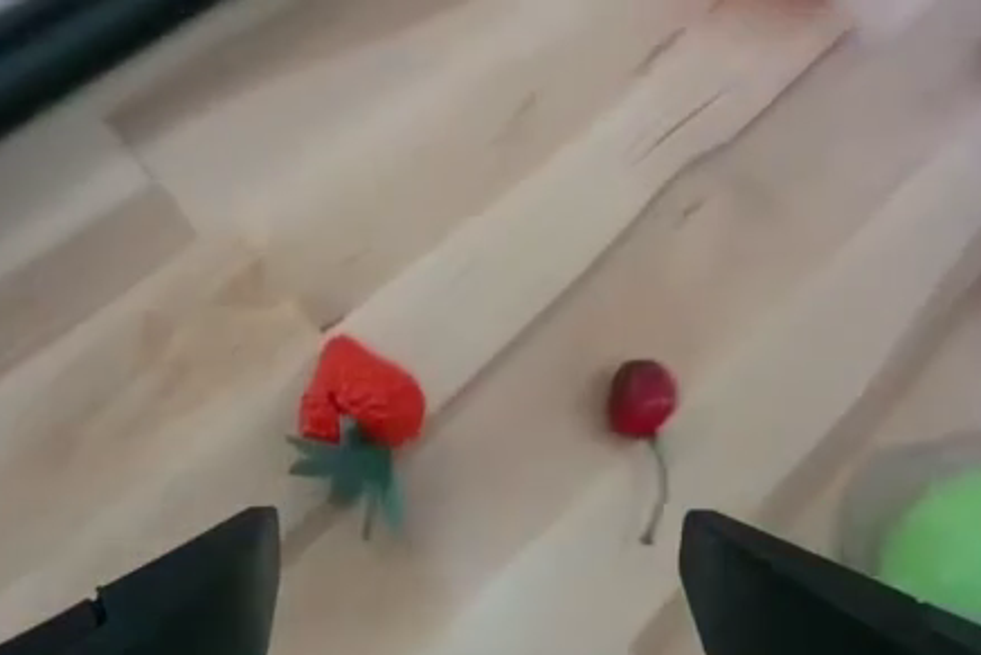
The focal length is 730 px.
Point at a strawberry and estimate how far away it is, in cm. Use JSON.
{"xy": [363, 401], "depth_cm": 18.4}
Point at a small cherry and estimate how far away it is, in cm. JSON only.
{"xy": [644, 383], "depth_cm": 21.7}
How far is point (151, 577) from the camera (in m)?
0.080
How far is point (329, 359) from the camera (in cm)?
20.0
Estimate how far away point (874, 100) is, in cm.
27.0
